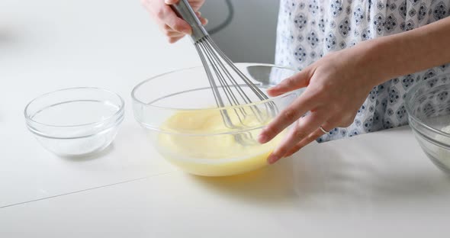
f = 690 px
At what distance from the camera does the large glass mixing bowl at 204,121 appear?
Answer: 94.4 centimeters
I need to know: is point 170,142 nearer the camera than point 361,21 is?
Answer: yes
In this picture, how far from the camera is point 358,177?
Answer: 93.4 centimeters
